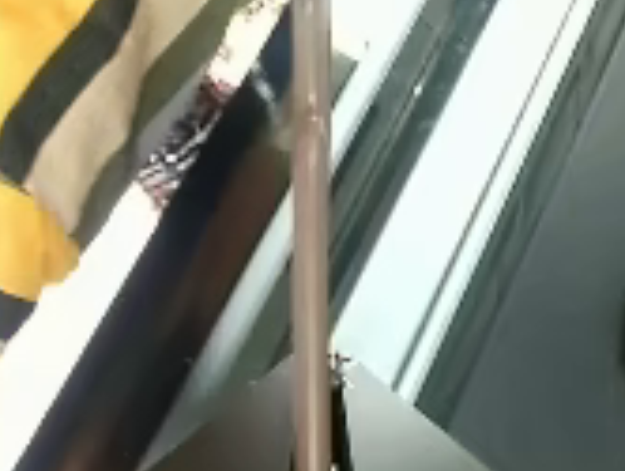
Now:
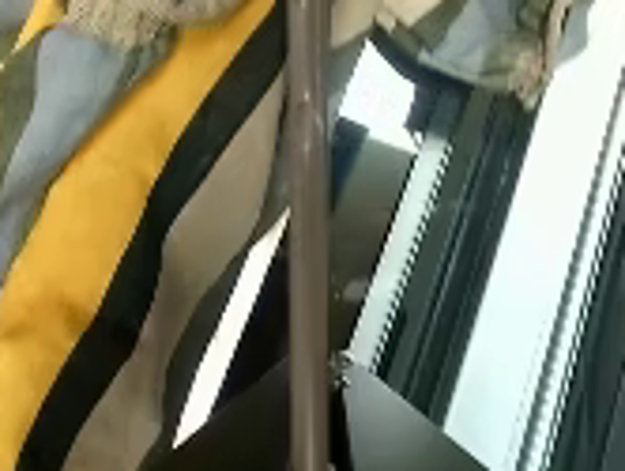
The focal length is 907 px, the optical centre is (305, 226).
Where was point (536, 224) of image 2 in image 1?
[504, 49]
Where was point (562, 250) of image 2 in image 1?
[523, 75]
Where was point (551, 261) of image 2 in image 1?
[512, 83]
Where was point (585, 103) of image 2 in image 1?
out of view
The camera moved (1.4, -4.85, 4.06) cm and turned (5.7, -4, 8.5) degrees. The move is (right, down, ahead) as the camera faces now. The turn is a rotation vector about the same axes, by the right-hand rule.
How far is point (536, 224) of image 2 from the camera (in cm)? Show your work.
Same point in image 1: (504, 49)
Lens distortion: small
Corrected for the turn = (504, 49) rotated by (-5.7, 4, -8.5) degrees = (546, 107)
Shift in y = 107 − 224 = -117 px
Pixels from centre = 107 − 226 = -119 px
Depth = (focal length × move down − pixels from centre × move ahead) ÷ shift = (907 × (-4.85) − (-119) × 4.06) ÷ (-117) = (-4398.95 − (-483.14)) ÷ (-117) = -3915.81 ÷ (-117) = 33.5 cm
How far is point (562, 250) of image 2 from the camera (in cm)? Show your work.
Same point in image 1: (523, 75)
Lens distortion: small
Corrected for the turn = (523, 75) rotated by (-5.7, 4, -8.5) degrees = (569, 129)
Shift in y = 129 − 250 = -121 px
Pixels from centre = 129 − 226 = -97 px
Depth = (focal length × move down − pixels from centre × move ahead) ÷ shift = (907 × (-4.85) − (-97) × 4.06) ÷ (-121) = (-4398.95 − (-393.82)) ÷ (-121) = -4005.13 ÷ (-121) = 33.1 cm
